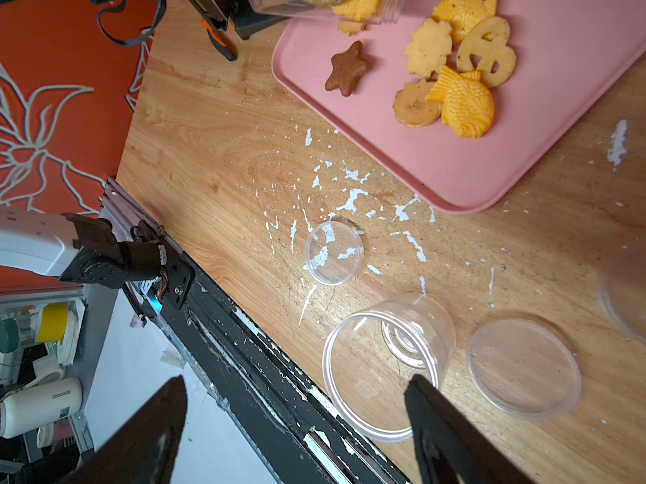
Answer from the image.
the point at x=194, y=289 camera depth: 43 cm
camera range to the point at x=242, y=51: 40 cm
the point at x=250, y=340 vs the point at x=585, y=345 closest: the point at x=585, y=345
direct distance the point at x=19, y=226–the point at x=435, y=129: 47 cm
the point at x=19, y=226 distance from lens: 29 cm
the point at x=273, y=202 depth value: 36 cm
the point at x=435, y=129 depth from viewpoint: 26 cm
